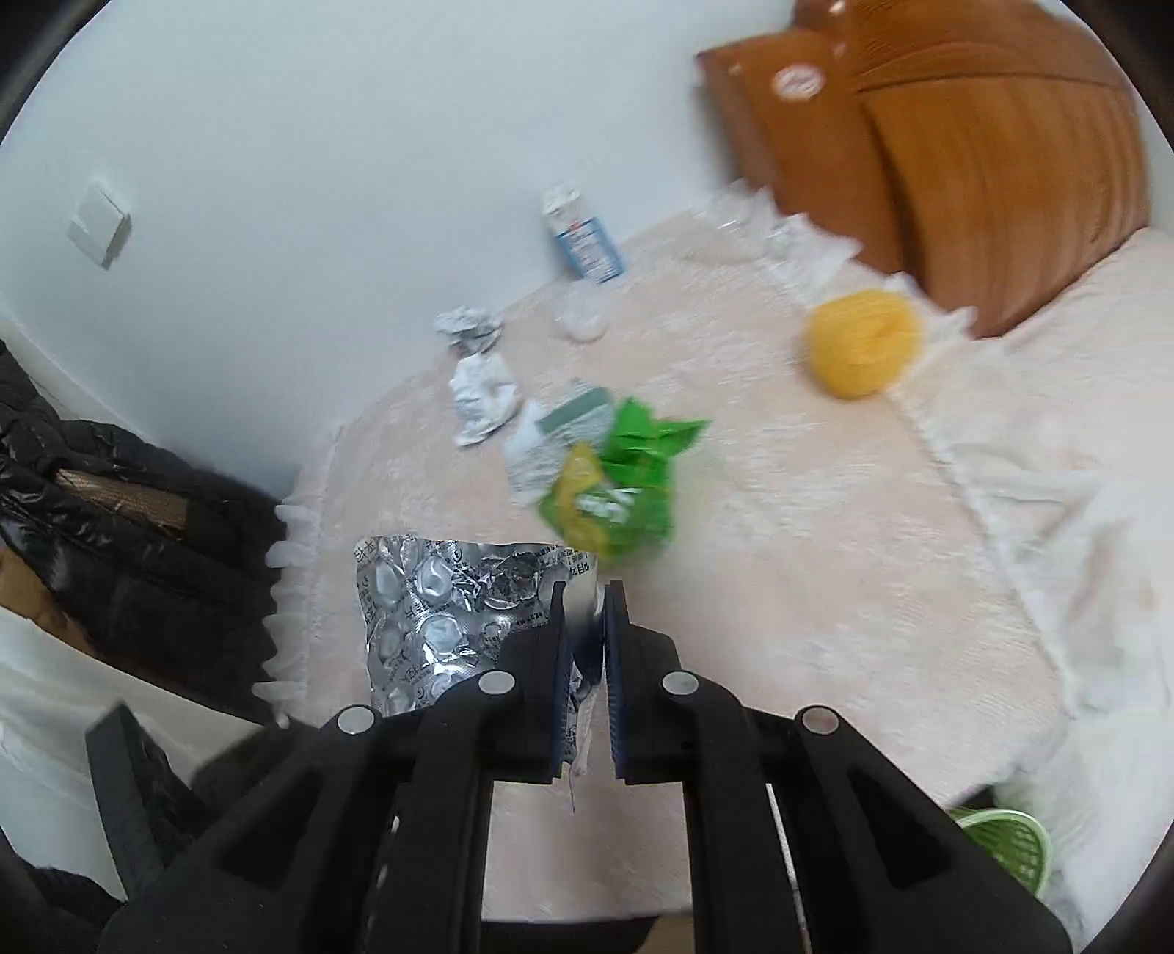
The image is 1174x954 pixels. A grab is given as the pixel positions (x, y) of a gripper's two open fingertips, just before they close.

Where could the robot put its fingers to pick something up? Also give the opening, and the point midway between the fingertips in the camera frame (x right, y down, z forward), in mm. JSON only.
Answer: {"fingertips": [[800, 338], [927, 352]], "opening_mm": 89, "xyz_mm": [177, -89, 238]}

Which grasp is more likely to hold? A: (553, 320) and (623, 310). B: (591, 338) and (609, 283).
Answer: A

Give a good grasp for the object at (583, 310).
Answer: [[553, 319], [624, 310]]

